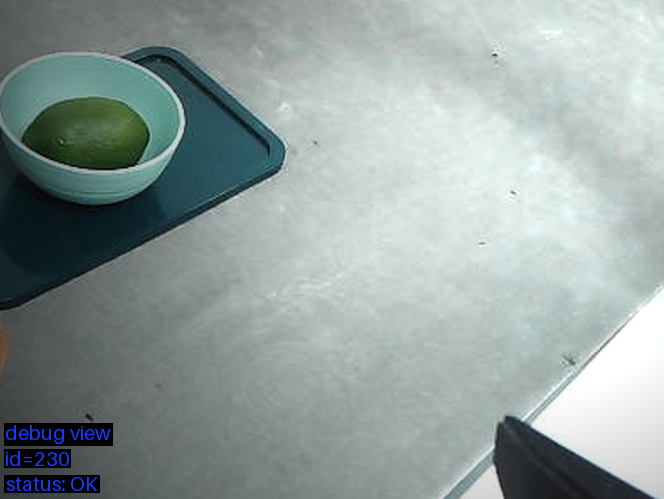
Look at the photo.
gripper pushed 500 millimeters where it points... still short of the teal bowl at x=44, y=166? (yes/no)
no
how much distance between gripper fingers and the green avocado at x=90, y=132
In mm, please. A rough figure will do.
Roughly 404 millimeters.
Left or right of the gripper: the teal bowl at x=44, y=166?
I'm going with left.
